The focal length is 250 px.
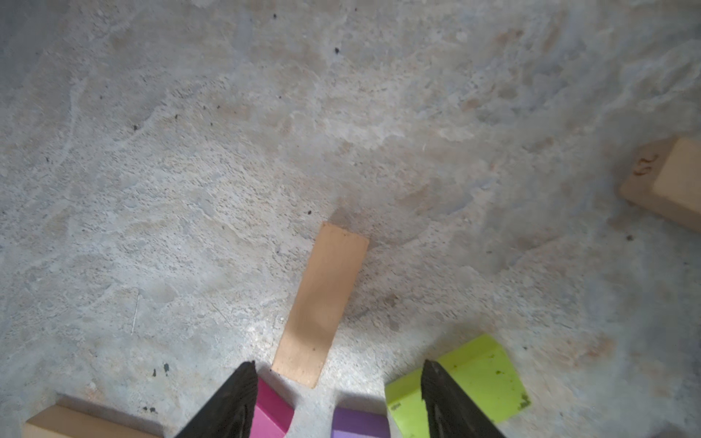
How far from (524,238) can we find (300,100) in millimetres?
134

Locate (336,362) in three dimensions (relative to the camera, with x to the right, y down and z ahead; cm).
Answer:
(-0.1, 6.6, 13.5)

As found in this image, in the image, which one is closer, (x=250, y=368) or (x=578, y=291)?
(x=250, y=368)

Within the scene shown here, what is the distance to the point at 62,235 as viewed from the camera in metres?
0.149

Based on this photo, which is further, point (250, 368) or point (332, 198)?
point (332, 198)

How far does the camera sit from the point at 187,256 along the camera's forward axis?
0.142 metres

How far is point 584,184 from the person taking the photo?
12.0 centimetres

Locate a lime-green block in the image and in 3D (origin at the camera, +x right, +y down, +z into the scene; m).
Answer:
(482, 368), at (0.067, 0.058, 0.114)

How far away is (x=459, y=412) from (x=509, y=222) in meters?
0.094

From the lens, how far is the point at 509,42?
0.396ft

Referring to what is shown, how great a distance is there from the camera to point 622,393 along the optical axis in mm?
123

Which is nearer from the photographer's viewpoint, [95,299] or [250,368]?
[250,368]

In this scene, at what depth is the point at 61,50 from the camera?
0.143 metres

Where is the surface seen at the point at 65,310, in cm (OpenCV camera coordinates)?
(-16.8, 4.3, 15.1)

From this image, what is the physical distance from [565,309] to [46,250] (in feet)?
0.969

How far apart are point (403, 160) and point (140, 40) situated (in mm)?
160

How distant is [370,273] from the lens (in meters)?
0.132

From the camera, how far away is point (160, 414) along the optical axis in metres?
0.147
